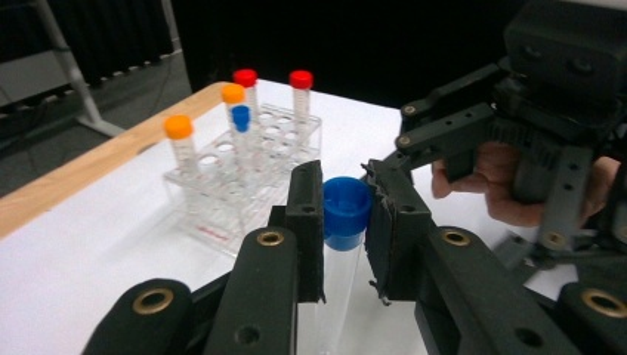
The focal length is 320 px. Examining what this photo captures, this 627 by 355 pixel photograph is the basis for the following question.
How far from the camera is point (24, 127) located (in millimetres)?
1631

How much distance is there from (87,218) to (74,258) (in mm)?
53

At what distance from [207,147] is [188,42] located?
4.135 feet

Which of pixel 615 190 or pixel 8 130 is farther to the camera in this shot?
pixel 8 130

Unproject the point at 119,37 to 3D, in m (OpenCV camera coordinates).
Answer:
(-1.246, -0.898, 2.039)

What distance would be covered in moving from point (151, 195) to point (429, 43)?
0.767 meters

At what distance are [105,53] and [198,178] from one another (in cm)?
224.9

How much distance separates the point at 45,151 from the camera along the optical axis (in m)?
1.484

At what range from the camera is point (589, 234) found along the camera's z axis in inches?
4.69

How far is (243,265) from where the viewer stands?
61 mm

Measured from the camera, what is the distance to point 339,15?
3.105ft

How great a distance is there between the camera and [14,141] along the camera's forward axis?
1540 millimetres

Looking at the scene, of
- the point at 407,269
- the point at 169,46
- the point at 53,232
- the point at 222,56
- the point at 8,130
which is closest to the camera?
the point at 407,269

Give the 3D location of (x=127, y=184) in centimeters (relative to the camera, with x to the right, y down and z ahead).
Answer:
(-21.8, 0.7, 37.5)

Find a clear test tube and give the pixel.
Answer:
(334, 290)

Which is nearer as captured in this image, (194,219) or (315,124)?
(194,219)

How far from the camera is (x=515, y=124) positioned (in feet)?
0.521

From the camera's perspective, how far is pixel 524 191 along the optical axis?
0.187 meters
